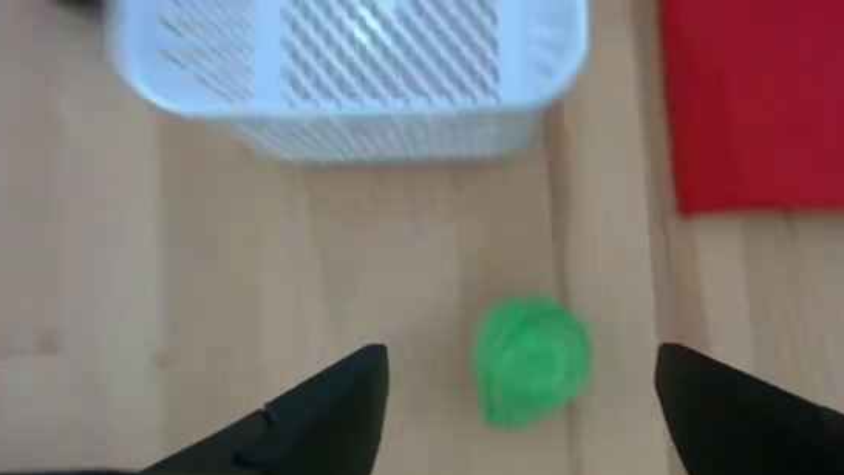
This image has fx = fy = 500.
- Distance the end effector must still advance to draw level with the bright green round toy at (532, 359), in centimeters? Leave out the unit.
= 8.2
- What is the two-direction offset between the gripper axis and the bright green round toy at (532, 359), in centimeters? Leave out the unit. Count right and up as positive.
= 1.0, -4.2
